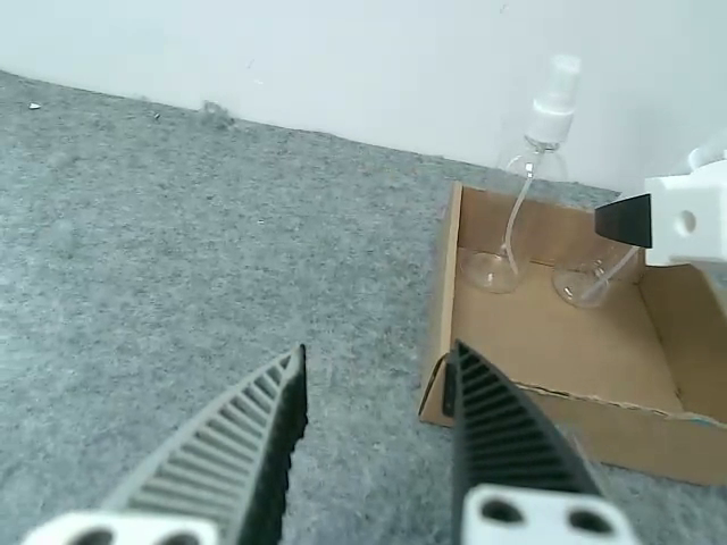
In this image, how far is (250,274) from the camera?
33.9 cm

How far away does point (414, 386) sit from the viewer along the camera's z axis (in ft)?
0.94

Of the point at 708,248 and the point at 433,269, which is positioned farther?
the point at 433,269

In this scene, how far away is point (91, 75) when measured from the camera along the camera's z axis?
50.4cm

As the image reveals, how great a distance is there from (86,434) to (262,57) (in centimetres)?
35.4

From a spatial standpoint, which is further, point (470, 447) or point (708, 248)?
point (708, 248)

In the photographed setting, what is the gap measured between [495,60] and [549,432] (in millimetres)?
408

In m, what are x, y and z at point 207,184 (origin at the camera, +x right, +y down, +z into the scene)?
(-0.124, -0.073, 0.413)

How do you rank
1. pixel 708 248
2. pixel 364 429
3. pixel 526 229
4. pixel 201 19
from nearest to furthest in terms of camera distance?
1. pixel 708 248
2. pixel 364 429
3. pixel 526 229
4. pixel 201 19

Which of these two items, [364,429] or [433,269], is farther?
[433,269]

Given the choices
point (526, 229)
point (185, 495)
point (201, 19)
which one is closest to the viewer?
point (185, 495)

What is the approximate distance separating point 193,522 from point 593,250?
0.35 meters

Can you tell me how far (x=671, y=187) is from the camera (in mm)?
203

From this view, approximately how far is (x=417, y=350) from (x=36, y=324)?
0.22 m

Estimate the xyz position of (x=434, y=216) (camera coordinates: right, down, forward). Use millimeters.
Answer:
(60, -48, 417)

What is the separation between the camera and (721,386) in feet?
0.89

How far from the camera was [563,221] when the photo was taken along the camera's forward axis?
0.35 m

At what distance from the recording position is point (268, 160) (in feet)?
1.49

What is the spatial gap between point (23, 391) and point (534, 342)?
28.5cm

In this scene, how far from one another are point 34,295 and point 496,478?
0.31 metres

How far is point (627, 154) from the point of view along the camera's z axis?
471mm

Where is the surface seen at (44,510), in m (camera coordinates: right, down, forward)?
(-0.133, 0.099, 0.214)

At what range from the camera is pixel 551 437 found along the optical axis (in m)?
0.09
